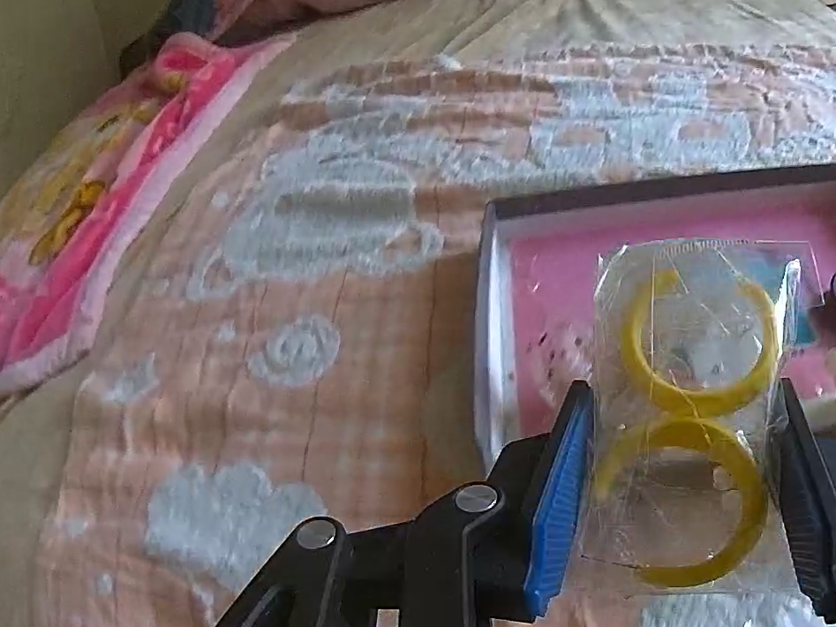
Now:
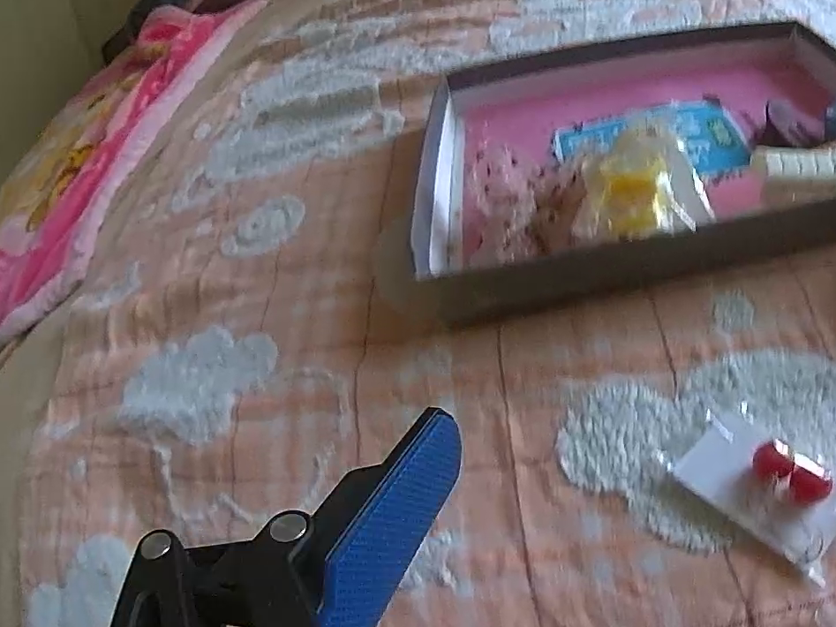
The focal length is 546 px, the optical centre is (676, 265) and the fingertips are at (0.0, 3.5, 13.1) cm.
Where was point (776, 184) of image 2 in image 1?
out of view
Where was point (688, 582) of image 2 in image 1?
out of view
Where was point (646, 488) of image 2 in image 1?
out of view
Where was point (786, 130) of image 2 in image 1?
out of view
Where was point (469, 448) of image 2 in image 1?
out of view
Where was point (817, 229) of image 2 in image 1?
out of view
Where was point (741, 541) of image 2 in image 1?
out of view
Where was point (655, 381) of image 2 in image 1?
[724, 582]
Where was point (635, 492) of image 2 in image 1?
out of view
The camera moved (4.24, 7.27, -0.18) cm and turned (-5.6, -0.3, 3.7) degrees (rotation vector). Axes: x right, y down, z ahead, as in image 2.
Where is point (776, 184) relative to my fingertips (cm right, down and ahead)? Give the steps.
Match in image 1: out of view, so can't triangulate
Estimated depth ≈ 27.6 cm
Right of the camera ≈ 5.2 cm
Down from the camera ≈ -4.2 cm
From the fingertips = (right, down, depth) - fingertips = (5.2, -4.2, 27.6) - (0.0, 3.5, 13.1) = (5.2, -7.7, 14.5) cm
Would the fingertips close on that exact spot? no
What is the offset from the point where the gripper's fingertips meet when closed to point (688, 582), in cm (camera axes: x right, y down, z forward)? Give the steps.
Match in image 1: out of view, so can't triangulate
Estimated depth ≈ 18.2 cm
Right of the camera ≈ 0.4 cm
Down from the camera ≈ 12.0 cm
From the fingertips = (right, down, depth) - fingertips = (0.4, 12.0, 18.2) - (0.0, 3.5, 13.1) = (0.4, 8.5, 5.1) cm
Would the fingertips close on that exact spot? no
